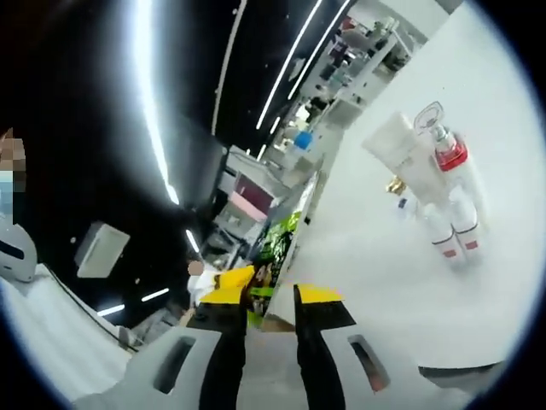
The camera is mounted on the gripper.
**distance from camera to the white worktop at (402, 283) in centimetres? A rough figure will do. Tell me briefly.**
About 20 cm from the camera.

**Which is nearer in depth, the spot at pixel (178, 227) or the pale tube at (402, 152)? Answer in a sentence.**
That would be the pale tube at (402, 152).

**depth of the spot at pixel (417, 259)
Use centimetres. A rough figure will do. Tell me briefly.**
20 cm from the camera.

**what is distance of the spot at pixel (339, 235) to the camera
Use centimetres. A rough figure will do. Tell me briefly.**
Depth: 49 cm.

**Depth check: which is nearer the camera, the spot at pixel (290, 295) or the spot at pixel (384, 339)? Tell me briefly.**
Going with the spot at pixel (384, 339).

